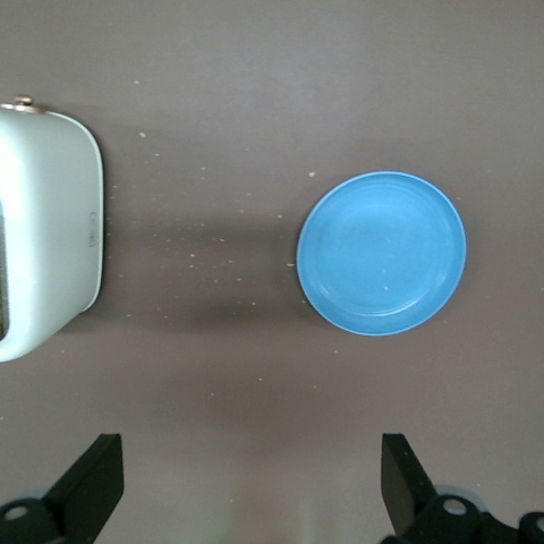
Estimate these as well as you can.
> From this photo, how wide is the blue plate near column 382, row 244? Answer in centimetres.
About 19.9 centimetres.
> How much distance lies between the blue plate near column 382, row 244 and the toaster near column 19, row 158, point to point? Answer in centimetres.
Straight line: 38.3 centimetres.
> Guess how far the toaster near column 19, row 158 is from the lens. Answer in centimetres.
The camera is 34.8 centimetres from the toaster near column 19, row 158.
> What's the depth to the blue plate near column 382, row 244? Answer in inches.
I'd estimate 20.9 inches.
